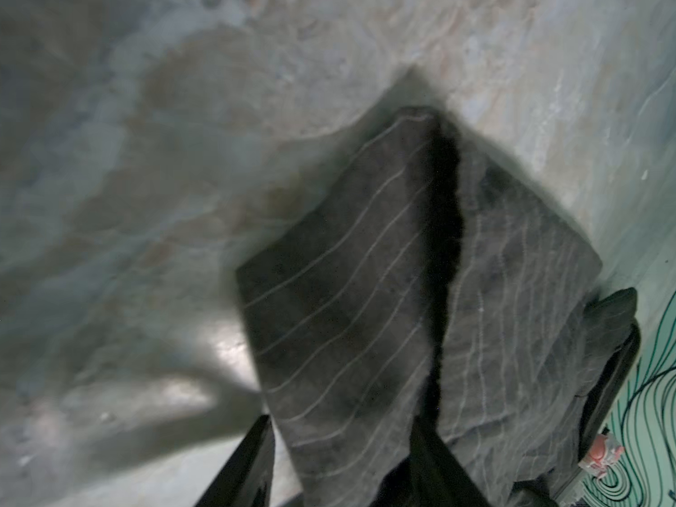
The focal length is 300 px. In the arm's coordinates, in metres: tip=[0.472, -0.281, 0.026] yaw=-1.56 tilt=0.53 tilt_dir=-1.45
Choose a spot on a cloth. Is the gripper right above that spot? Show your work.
Cloth: pixel (415, 301)
Going straight down, the gripper lands at: (339, 429)
Error right in the picture ≈ 0.032 m
Error up in the picture ≈ 0.031 m
Picture right, in the arm's axes = (cos(yaw), sin(yaw)) = (cos(-1.56), sin(-1.56)) = (0.011, -1.000)
Picture up, in the arm's axes = (-sin(yaw), cos(yaw)) = (1.000, 0.011)
Move = error right × picture right + error up × picture up = 0.032 × (0.011, -1.000) + 0.031 × (1.000, 0.011) = (0.031, -0.032) m
New position = tip + move = (0.472, -0.281) + (0.031, -0.032) = (0.503, -0.313) m
Length of the move = √(0.031² + (-0.032)²) = 0.045 m
Lined up (within 0.02 m)? 0.045 ≥ 0.02, so no
